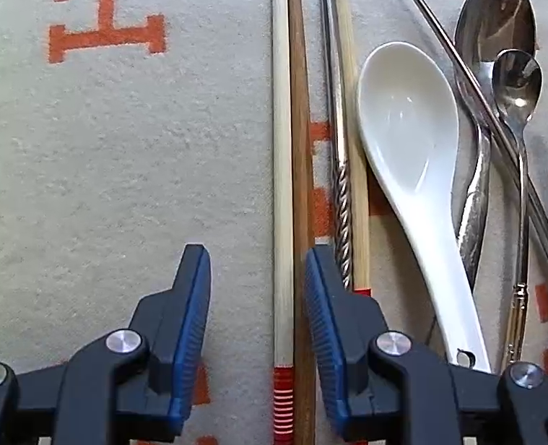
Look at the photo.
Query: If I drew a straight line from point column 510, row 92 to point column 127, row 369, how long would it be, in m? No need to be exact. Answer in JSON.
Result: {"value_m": 0.16}
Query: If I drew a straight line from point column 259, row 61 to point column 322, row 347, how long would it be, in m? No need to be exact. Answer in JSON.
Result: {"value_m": 0.10}
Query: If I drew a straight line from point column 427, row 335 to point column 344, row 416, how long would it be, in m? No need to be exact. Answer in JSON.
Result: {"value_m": 0.08}
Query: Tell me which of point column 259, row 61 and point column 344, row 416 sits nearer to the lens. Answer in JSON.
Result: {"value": "point column 344, row 416"}
